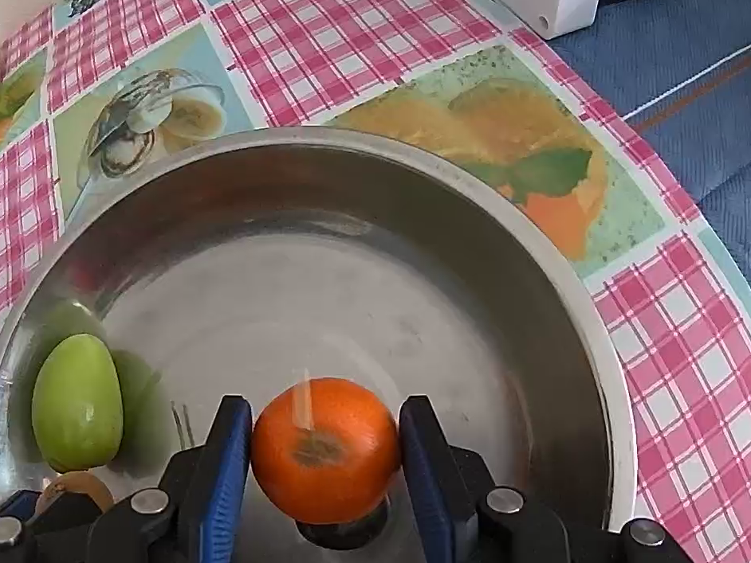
If the photo were rotated 90 degrees counterclockwise, would the green fruit at pixel (76,404) appear below or above the orange at pixel (324,475)? Return JSON. -> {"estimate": "below"}
From the camera, which is not to the left of the other, the green fruit at pixel (76,404) or the orange at pixel (324,475)? Return JSON. -> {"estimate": "the orange"}
With equal real widths, which would appear narrower in the image: the orange at pixel (324,475) or the green fruit at pixel (76,404)? Return JSON. -> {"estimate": "the green fruit"}
